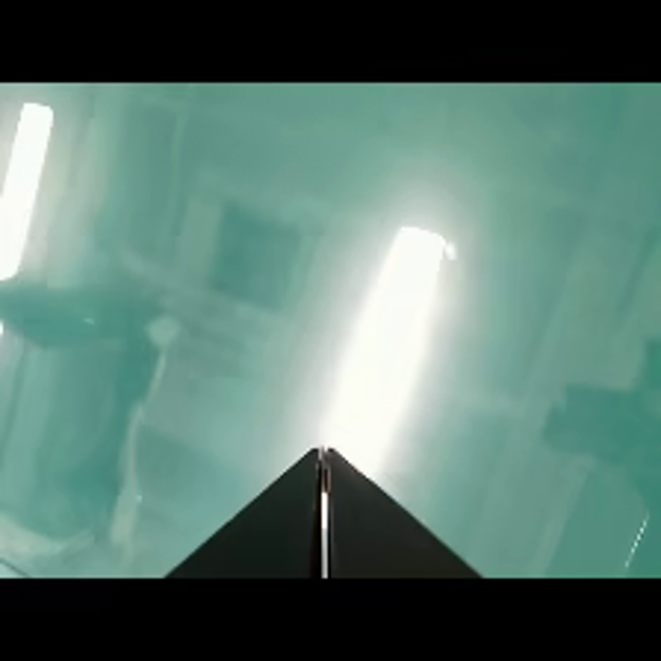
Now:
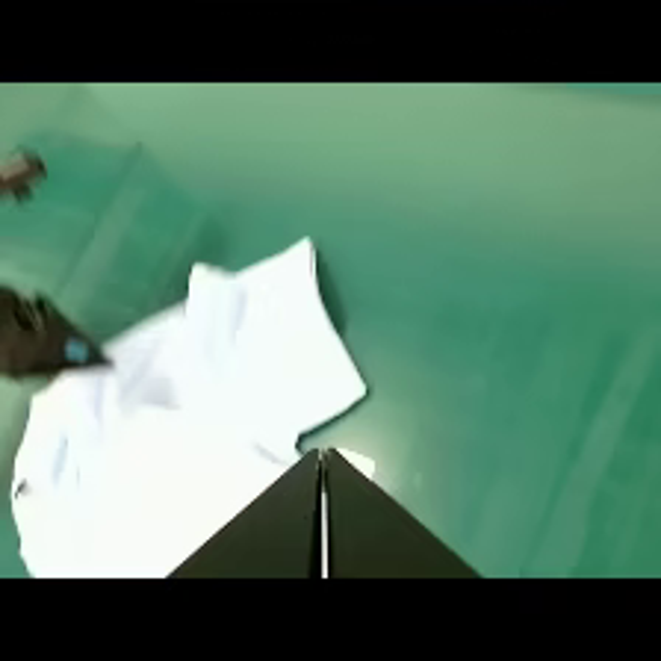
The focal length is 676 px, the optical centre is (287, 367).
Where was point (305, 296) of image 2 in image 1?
out of view
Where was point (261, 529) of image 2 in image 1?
on the gripper
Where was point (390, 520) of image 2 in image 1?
on the gripper
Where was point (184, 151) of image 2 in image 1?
out of view
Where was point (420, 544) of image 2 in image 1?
on the gripper
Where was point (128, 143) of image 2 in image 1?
out of view
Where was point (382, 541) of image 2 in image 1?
on the gripper
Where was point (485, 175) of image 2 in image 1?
out of view
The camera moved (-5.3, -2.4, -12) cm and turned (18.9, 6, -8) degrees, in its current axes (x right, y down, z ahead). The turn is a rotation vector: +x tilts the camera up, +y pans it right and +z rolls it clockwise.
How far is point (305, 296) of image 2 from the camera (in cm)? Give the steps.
In image 1: out of view, so can't triangulate
Depth by eye ≈ 57.2 cm
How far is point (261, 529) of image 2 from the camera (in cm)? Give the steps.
In image 1: it moves with the camera, so can't triangulate
Depth by eye ≈ 12.0 cm
